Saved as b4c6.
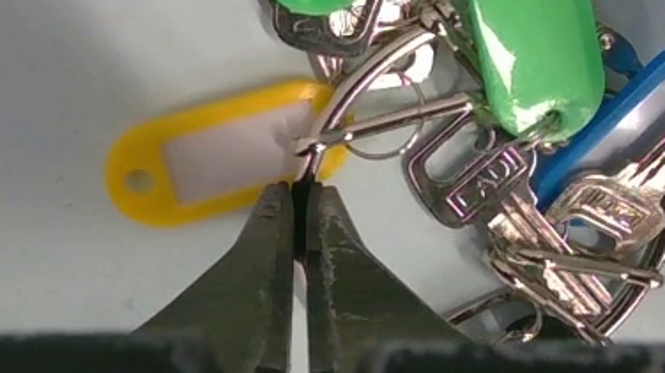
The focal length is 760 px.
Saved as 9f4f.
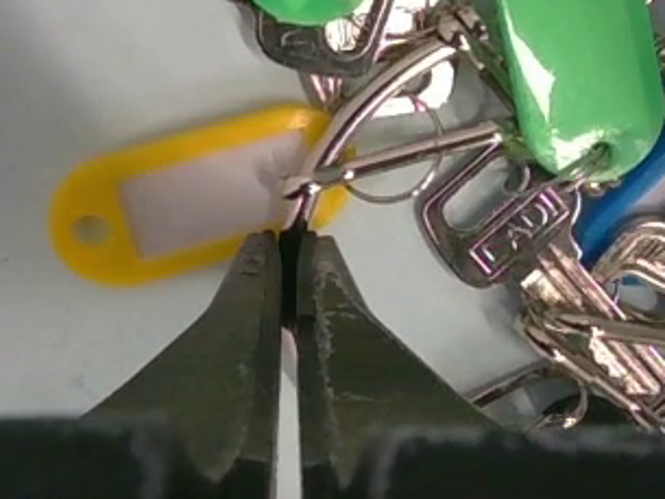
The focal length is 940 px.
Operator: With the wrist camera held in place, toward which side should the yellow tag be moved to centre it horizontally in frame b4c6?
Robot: right
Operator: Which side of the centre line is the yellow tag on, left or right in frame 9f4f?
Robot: left
